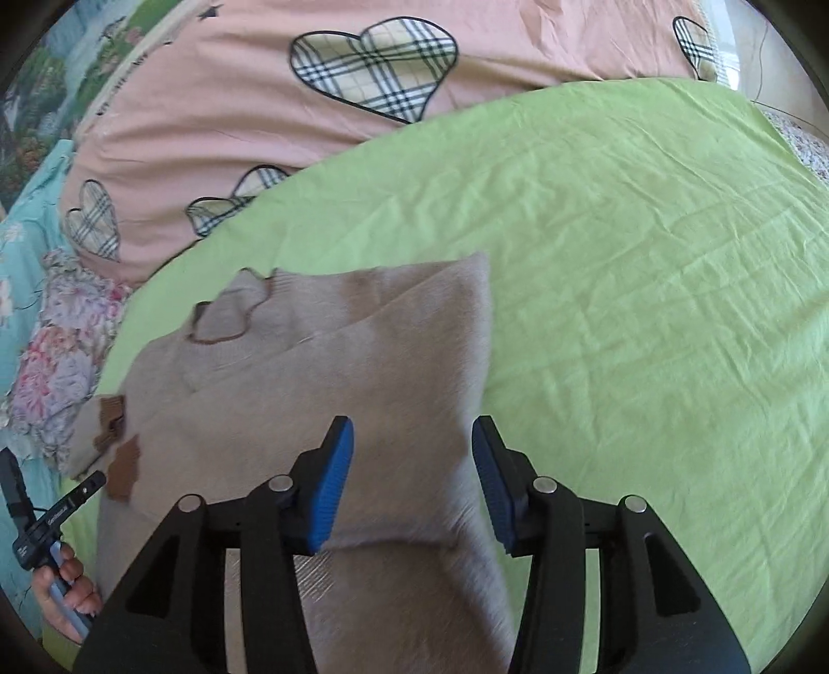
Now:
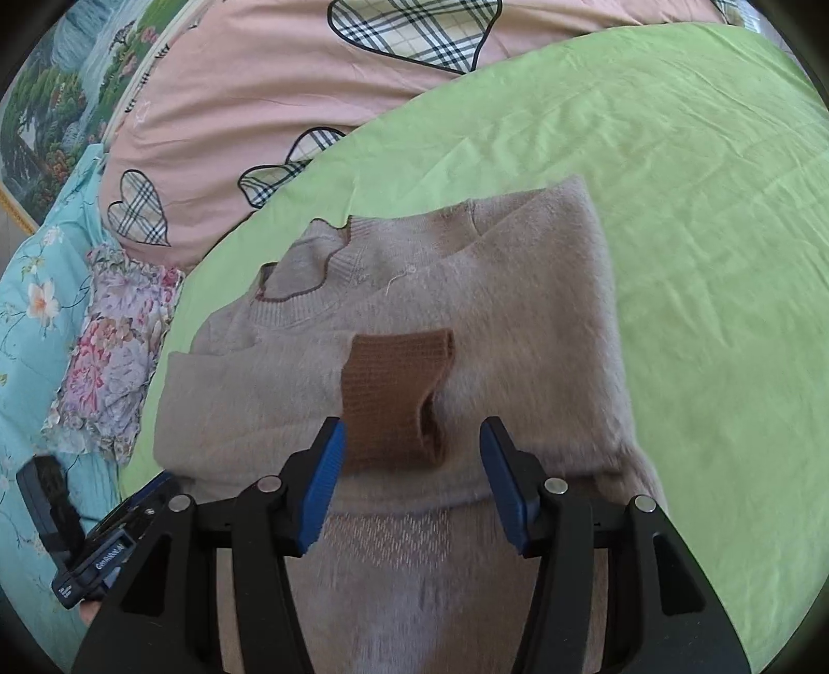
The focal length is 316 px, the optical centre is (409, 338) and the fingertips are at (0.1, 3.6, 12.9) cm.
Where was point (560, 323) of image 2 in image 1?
[431, 406]
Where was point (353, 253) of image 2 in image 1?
[271, 309]
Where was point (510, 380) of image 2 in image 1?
[382, 451]
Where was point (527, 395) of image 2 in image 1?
[392, 468]
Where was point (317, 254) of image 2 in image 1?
[242, 305]
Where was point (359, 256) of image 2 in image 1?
[276, 313]
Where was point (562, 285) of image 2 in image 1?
[439, 370]
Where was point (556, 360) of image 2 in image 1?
[421, 439]
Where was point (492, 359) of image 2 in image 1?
[372, 429]
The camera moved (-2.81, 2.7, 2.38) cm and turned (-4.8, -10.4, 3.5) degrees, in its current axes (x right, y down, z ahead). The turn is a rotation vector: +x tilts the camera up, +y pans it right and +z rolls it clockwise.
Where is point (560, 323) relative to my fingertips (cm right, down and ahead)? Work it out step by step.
Same point in image 1: (431, 406)
Lens distortion: too large to triangulate
Estimated depth: about 12.8 cm
Right of the camera: about 6.7 cm
Down from the camera: about -0.6 cm
From the fingertips = (right, down, depth) - fingertips = (6.7, -0.6, 12.8) - (0.1, 3.6, 12.9) = (6.6, -4.2, -0.1) cm
Would the fingertips close on that exact spot? no
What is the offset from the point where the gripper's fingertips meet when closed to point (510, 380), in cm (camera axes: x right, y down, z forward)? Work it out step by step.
Same point in image 1: (382, 451)
Lens distortion: too large to triangulate
Estimated depth: about 13.3 cm
Right of the camera: about 4.4 cm
Down from the camera: about 1.9 cm
From the fingertips = (right, down, depth) - fingertips = (4.4, 1.9, 13.3) - (0.1, 3.6, 12.9) = (4.3, -1.7, 0.4) cm
Would the fingertips close on that exact spot? maybe
